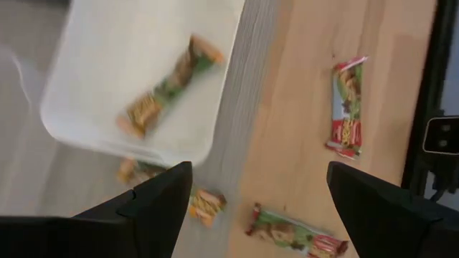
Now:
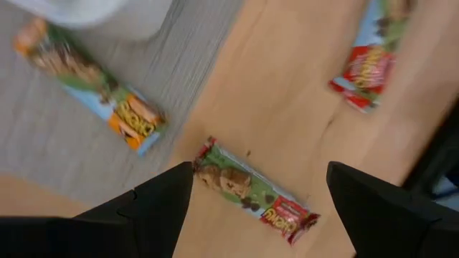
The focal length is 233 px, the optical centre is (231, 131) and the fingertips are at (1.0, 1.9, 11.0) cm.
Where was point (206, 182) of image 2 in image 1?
[262, 237]
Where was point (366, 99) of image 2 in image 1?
[352, 151]
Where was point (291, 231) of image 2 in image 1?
out of view
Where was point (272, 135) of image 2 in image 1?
[297, 190]
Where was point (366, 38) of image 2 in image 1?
[339, 114]
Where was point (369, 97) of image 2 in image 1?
[354, 149]
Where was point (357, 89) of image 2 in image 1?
[344, 146]
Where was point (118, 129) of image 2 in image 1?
[195, 215]
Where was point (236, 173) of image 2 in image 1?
[282, 225]
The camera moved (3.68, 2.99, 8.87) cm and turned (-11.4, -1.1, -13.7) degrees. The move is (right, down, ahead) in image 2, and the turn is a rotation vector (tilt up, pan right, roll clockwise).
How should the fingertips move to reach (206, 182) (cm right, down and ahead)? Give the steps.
In image 1: (262, 237)
Lens distortion: small
Without the rotation = (262, 237) rotated by (11.4, 1.1, 13.7) degrees = (245, 190)
Parallax in x = 245 - 206 = 39 px
Pixels from centre = 245 - 231 = 14 px
Depth = (focal length * move right - pixels from centre * move ahead) / parallax = (233 * 3.68 - 14 * 8.87) / 39 = (857.44 - 124.18) / 39 = 733.26 / 39 = 18.8 cm
Right of the camera = (x - centre x) * depth / focal length = (206 - 231) * 18.8 / 233 = -2.0 cm
Down from the camera = (y - centre y) * depth / focal length = (182 - 131) * 18.8 / 233 = 4.1 cm
Offset = (right, down, depth) - fingertips = (-2.0, 4.1, 18.8) - (1.0, 1.9, 11.0) = (-3.0, 2.2, 7.8) cm
If I closed now, would that point be between the fingertips? no
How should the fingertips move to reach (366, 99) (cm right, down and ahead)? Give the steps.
In image 1: (352, 151)
Lens distortion: small
Without the rotation = (352, 151) rotated by (11.4, 1.1, 13.7) degrees = (354, 134)
Parallax in y = 134 - 99 = 35 px
Pixels from centre = 134 - 131 = 3 px
Depth = (focal length * move down - pixels from centre * move ahead) / parallax = (233 * 2.99 - 3 * 8.87) / 35 = (696.67 - 26.61) / 35 = 670.06 / 35 = 19.1 cm
Right of the camera = (x - centre x) * depth / focal length = (366 - 231) * 19.1 / 233 = 11.1 cm
Down from the camera = (y - centre y) * depth / focal length = (99 - 131) * 19.1 / 233 = -2.6 cm
Offset = (right, down, depth) - fingertips = (11.1, -2.6, 19.1) - (1.0, 1.9, 11.0) = (10.1, -4.5, 8.1) cm
If I closed now, would that point be between the fingertips? no
